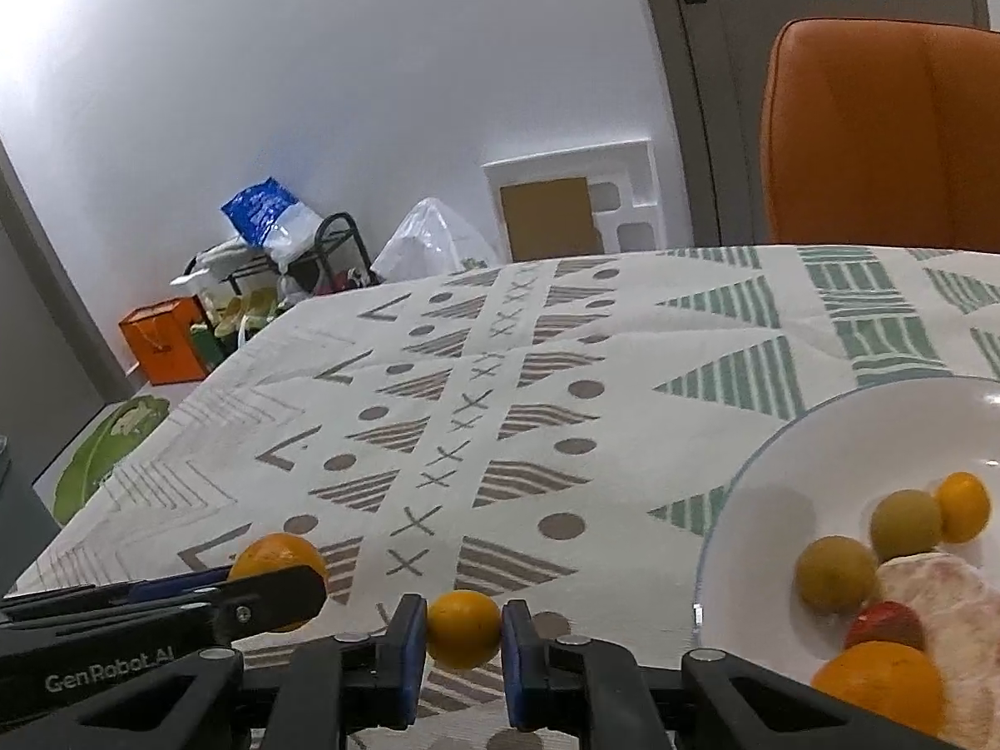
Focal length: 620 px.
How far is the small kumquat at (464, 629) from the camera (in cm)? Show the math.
True size ≈ 1.8 cm
Endpoints: (464, 589), (464, 671)
Apparent size = 671 − 589 = 82 px
Depth = focal length × true size ÷ apparent size = 620 × 1.8 ÷ 82 = 13.6 cm
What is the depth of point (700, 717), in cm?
7.9
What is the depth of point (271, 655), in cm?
24.0
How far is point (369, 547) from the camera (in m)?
0.27
